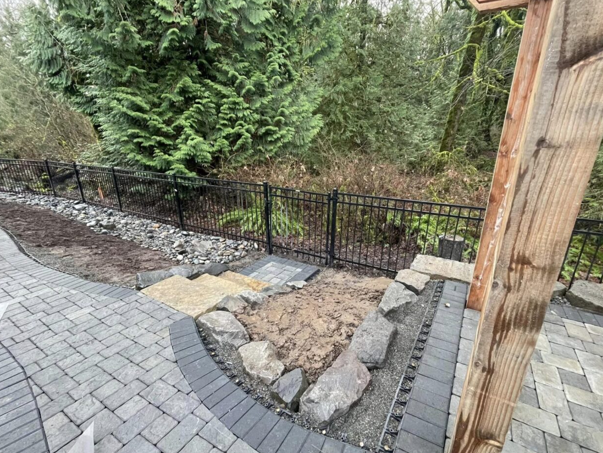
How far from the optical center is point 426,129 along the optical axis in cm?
827

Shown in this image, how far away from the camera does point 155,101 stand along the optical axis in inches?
244

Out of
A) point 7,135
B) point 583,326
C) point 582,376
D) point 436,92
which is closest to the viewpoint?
point 582,376

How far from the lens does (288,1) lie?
21.1 feet

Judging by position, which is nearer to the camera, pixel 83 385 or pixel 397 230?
pixel 83 385

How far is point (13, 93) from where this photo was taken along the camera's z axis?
448 inches

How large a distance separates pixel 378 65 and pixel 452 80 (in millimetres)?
2298

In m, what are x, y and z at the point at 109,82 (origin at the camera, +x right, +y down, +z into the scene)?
(-3.96, -2.97, 6.16)

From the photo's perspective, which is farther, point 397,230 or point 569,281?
point 397,230

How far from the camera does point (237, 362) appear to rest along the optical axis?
7.47ft

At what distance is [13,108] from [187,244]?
11.6 m

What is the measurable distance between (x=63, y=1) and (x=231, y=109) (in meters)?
3.19

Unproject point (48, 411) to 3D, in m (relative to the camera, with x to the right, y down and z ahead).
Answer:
(-1.63, 1.20, 1.91)

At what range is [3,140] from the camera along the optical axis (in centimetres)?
1156

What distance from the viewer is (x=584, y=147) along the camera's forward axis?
27.8 inches

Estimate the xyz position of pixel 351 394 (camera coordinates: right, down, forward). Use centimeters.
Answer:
(34, 112, 183)

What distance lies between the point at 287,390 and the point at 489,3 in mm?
3106

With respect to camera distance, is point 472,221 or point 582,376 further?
point 472,221

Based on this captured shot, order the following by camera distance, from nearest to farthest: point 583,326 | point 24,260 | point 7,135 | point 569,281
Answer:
point 583,326 → point 569,281 → point 24,260 → point 7,135

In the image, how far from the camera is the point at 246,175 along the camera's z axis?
649cm

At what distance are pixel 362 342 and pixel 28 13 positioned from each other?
923 centimetres

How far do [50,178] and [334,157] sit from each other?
8.38 meters

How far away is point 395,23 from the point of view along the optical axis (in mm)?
8018
